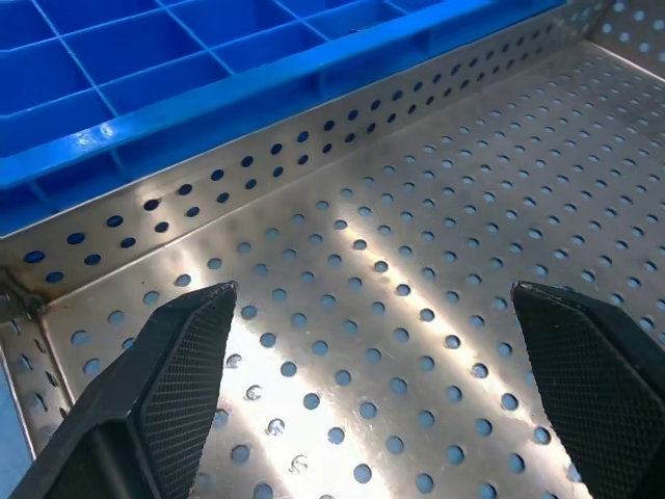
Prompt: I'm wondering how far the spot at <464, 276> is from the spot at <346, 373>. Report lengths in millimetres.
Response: 79 millimetres

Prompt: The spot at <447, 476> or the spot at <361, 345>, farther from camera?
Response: the spot at <361, 345>

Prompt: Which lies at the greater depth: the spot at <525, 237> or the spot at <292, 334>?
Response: the spot at <525, 237>

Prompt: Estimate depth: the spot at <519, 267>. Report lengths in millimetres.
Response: 211 millimetres

